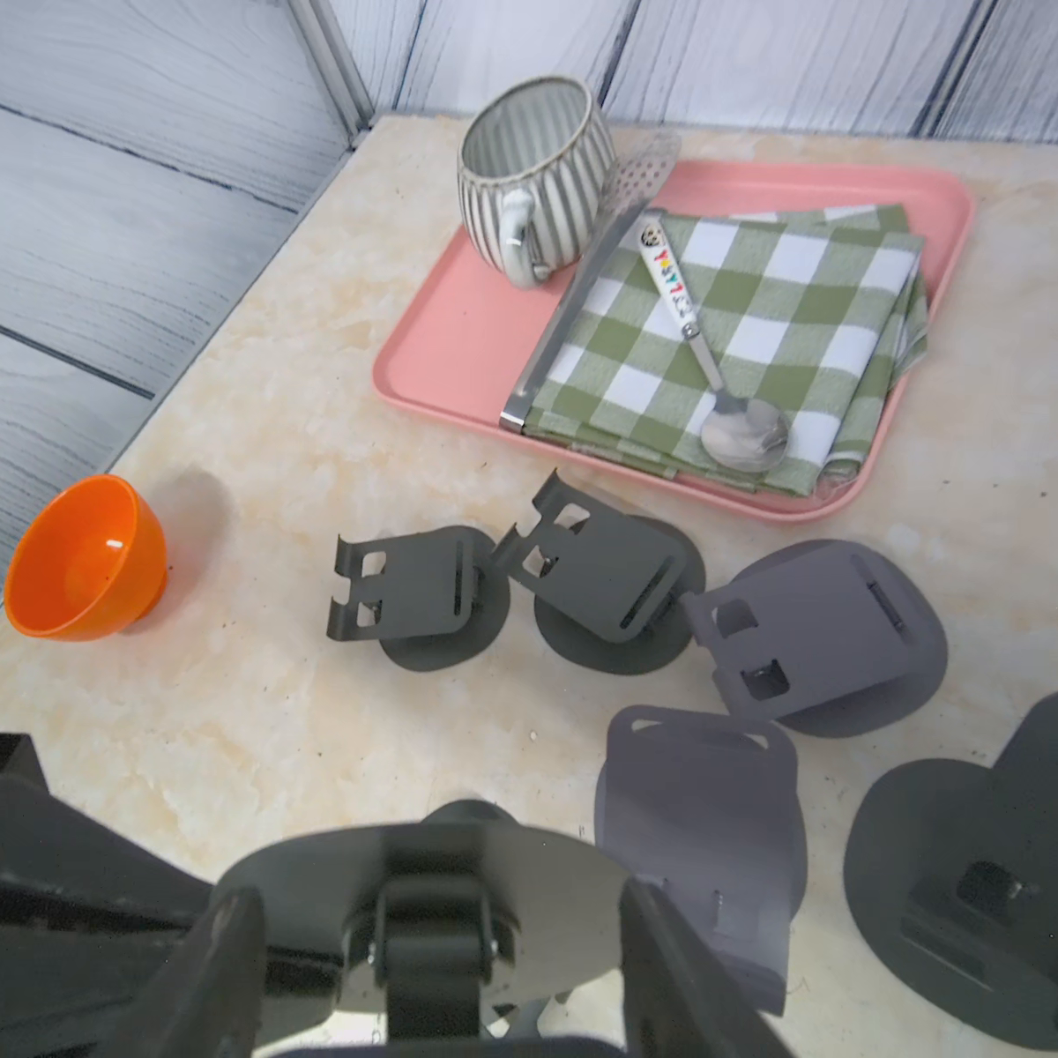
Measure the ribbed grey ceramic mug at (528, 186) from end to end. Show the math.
Physical span: about 12.2 cm
Opposite edges: (504, 272), (559, 76)
Span in pixels = sqrt((559 - 504)^2 + (272 - 76)^2) = 204 px
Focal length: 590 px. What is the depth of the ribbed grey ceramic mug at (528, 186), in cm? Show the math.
Distance = focal length * physical span / span in pixels = 590 * 12.2 / 204 = 35.3 cm
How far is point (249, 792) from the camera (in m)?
0.333
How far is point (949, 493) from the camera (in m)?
0.266
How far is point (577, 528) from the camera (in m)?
0.320
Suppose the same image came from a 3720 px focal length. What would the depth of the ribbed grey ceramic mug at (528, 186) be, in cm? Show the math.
Distance = focal length * physical span / span in pixels = 3720 * 12.2 / 204 = 222.5 cm
